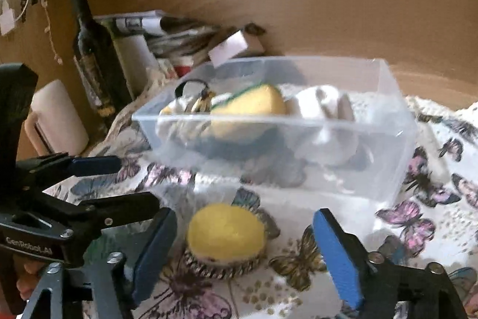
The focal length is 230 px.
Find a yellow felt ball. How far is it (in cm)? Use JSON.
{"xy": [224, 234], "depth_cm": 12.0}
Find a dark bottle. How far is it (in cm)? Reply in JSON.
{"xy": [96, 56], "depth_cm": 28.4}
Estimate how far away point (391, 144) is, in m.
0.128
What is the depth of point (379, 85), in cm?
24.2
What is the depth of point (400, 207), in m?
0.154
